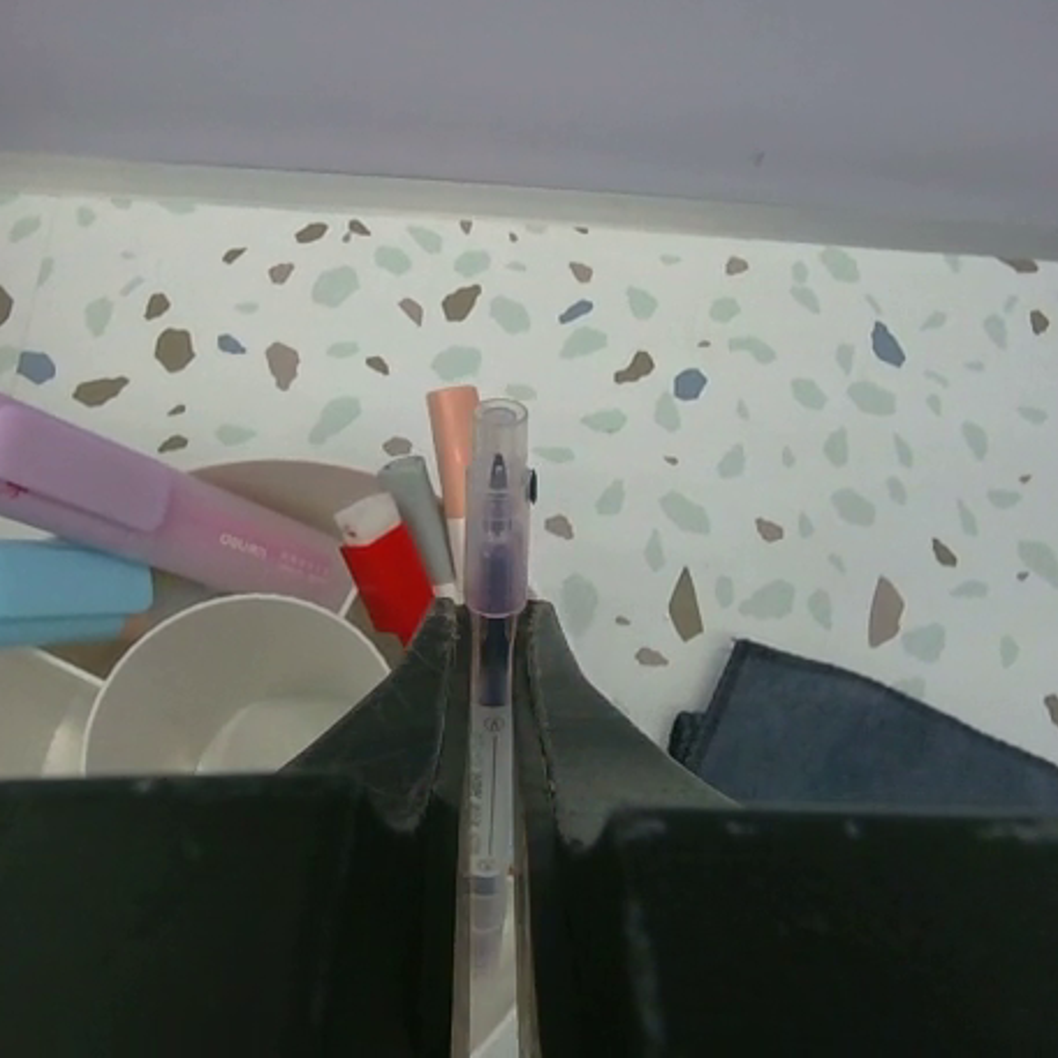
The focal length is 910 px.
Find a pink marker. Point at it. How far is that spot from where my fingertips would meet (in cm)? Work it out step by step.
Where the fingertips would meet: at (491, 626), depth: about 14.9 cm
Pink marker: at (5, 457), depth: about 17.7 cm
Ahead = object depth - fingertip depth = 17.7 - 14.9 = 2.8 cm
Right of the fingertips: about -9.5 cm
Down from the fingertips: about -2.9 cm
Straight-line distance = sqrt(ahead^2 + right^2 + down^2) = sqrt(2.8^2 + (-9.5)^2 + (-2.9)^2) = 10.3 cm
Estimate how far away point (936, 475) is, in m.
0.354
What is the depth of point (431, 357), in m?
0.352
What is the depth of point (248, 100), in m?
0.365
